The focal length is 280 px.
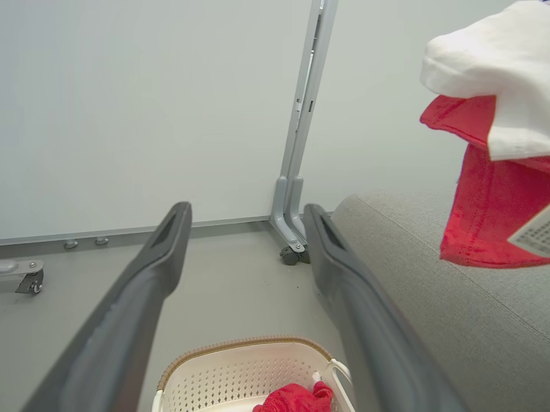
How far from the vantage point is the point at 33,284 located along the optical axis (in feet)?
2.006

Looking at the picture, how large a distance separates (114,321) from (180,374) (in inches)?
18.24

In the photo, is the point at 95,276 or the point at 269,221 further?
the point at 269,221

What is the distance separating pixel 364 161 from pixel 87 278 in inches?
40.03

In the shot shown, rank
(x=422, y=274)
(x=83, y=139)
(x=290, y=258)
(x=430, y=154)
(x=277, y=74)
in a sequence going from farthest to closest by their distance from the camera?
(x=430, y=154) → (x=290, y=258) → (x=277, y=74) → (x=83, y=139) → (x=422, y=274)

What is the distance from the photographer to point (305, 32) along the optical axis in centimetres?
78.8

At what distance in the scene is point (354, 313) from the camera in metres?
0.072

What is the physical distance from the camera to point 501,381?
410 mm

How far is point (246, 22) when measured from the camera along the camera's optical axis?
0.700 meters

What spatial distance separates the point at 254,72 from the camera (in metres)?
0.773

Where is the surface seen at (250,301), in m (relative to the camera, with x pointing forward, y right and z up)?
(0.771, -0.067, -0.260)

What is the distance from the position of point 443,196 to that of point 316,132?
1.405 ft

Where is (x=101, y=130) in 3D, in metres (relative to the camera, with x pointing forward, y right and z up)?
(0.657, -0.441, 0.193)

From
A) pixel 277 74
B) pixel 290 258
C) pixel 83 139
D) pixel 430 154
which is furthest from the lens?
pixel 430 154

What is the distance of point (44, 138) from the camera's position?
0.604m

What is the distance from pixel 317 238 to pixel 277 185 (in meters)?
0.898

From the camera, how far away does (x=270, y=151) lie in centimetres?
92.1

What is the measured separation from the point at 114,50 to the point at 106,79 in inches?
2.79

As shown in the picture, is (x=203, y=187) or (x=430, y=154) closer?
(x=203, y=187)

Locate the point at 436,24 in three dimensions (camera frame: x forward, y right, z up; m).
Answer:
(0.965, 0.541, 0.608)

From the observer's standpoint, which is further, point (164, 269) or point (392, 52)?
point (392, 52)

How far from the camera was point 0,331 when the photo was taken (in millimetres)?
535

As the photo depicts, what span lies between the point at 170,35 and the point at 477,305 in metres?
0.809
